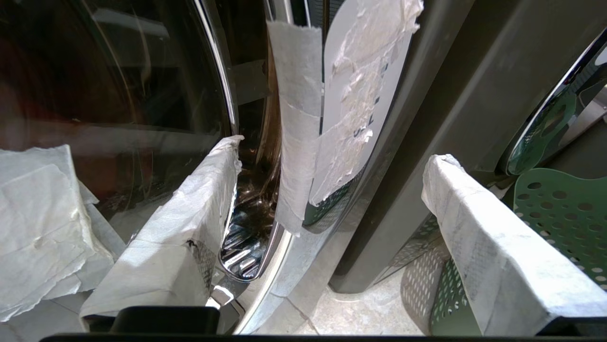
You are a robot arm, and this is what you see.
point (x=491, y=114) z-depth: 28 centimeters.
point (x=350, y=292) z-depth: 63 centimeters.
point (x=369, y=232) z-depth: 40 centimeters.
